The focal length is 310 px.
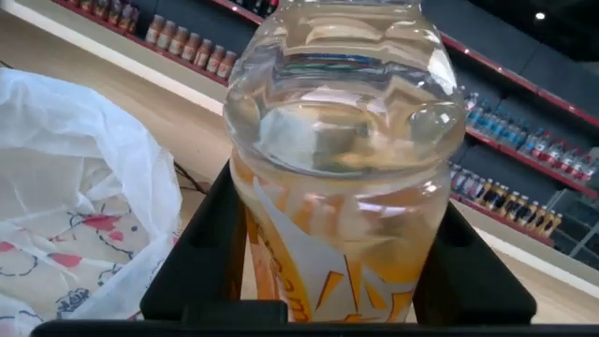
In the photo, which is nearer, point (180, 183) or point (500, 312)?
point (500, 312)

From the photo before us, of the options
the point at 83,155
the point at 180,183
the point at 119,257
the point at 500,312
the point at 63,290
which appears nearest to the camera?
the point at 500,312

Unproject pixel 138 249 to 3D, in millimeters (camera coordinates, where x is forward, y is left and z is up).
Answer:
(369, 194, -99)

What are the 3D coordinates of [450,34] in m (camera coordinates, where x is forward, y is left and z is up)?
(1.869, -0.931, 0.818)

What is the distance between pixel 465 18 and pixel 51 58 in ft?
6.807

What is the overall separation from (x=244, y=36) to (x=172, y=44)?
0.413m

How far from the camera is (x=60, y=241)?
1.110ft

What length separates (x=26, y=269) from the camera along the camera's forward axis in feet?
0.968

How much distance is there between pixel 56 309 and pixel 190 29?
1835mm

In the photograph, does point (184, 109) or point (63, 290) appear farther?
point (184, 109)

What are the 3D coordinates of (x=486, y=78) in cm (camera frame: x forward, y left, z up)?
(174.8, -107.5, 51.3)

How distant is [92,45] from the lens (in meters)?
0.440

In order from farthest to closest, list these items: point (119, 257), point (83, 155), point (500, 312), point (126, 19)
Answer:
point (126, 19) > point (83, 155) > point (119, 257) > point (500, 312)

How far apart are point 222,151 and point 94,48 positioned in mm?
252

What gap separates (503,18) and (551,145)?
80.6cm

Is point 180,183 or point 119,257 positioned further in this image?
point 180,183

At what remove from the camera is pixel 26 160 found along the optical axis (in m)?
0.383

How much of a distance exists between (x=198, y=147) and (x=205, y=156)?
0.022 m

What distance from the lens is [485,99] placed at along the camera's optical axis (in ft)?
5.862

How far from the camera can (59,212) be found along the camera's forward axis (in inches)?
14.58

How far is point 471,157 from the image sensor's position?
1889 millimetres

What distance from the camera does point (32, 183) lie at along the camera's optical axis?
0.377 meters

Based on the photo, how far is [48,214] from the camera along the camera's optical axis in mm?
361
